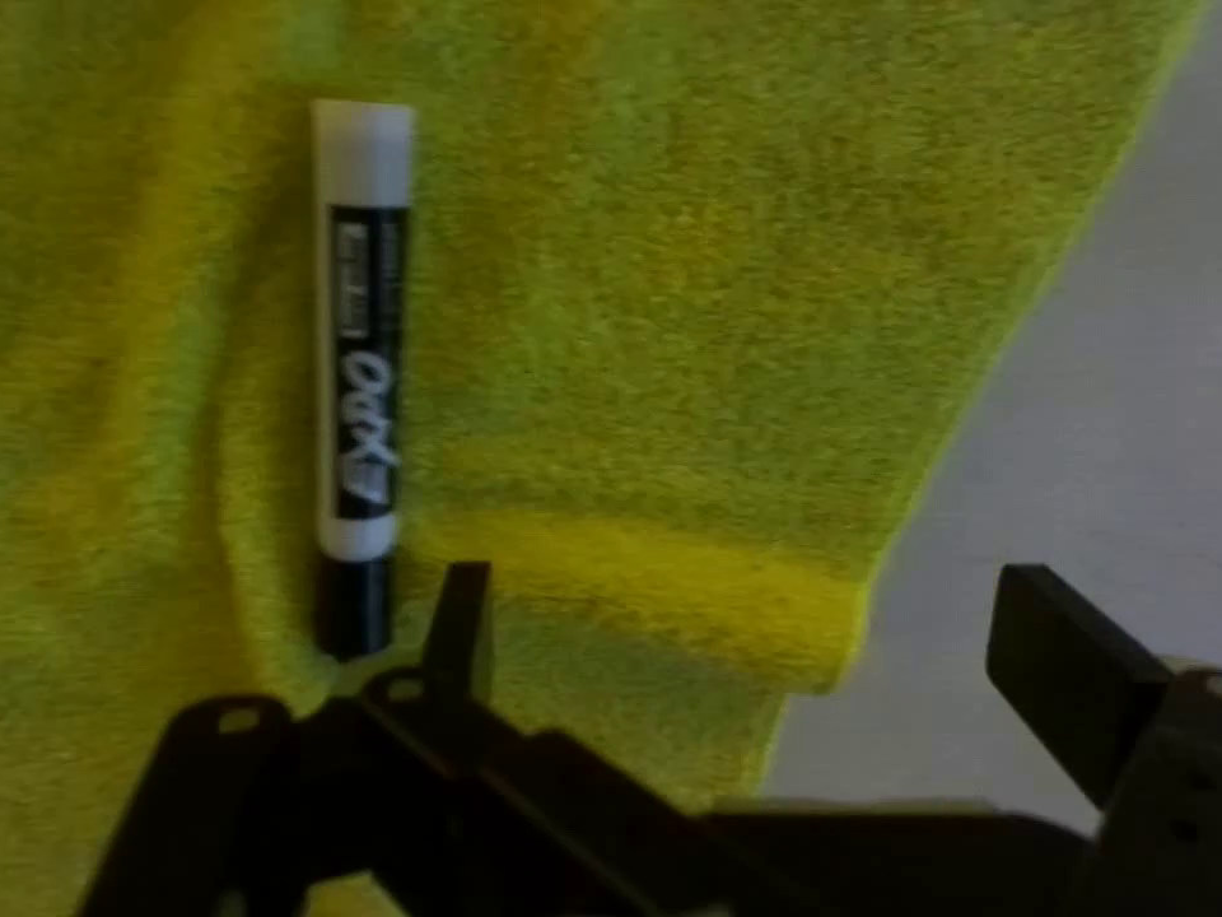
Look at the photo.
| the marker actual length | 118mm. |
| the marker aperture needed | 16mm. |
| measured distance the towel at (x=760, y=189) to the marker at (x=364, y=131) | 79mm. |
